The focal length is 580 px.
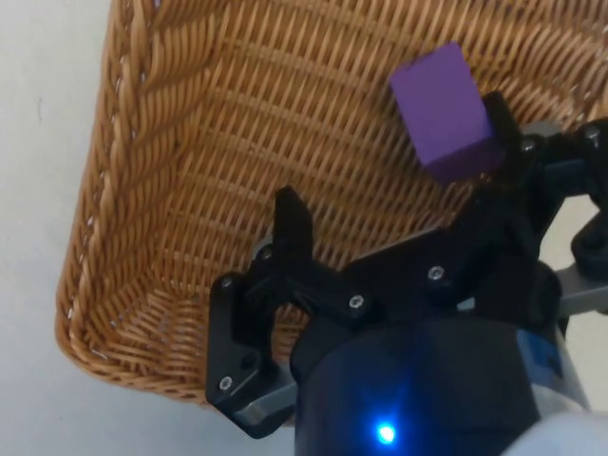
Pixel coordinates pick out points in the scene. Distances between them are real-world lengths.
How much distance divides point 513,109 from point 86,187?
19.7cm

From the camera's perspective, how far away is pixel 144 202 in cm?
29.0

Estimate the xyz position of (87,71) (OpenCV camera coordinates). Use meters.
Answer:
(-0.106, -0.081, 0.284)

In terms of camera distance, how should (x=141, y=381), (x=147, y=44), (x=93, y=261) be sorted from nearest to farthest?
(x=147, y=44), (x=93, y=261), (x=141, y=381)

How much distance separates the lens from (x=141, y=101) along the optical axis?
0.773 feet

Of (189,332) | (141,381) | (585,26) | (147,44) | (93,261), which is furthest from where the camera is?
(189,332)

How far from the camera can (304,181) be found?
1.013 ft

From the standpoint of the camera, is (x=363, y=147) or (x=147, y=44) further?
(x=363, y=147)

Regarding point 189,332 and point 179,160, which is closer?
point 179,160

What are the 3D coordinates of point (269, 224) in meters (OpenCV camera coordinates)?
(-0.021, -0.008, 0.323)

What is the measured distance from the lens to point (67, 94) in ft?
0.953

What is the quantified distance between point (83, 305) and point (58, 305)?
0.037ft

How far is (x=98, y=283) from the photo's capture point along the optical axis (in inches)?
11.51

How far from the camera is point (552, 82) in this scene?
10.31 inches

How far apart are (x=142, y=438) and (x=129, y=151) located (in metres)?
0.278

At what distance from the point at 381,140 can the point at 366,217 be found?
0.154 feet

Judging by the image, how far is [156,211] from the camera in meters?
0.306

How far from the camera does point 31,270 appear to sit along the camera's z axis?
35.4 centimetres

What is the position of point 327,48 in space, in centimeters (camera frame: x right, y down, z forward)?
(1.0, -8.8, 27.0)

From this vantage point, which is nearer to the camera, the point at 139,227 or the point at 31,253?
the point at 139,227

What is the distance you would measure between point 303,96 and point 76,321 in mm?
162

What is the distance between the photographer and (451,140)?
0.237 meters

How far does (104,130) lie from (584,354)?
33.1cm
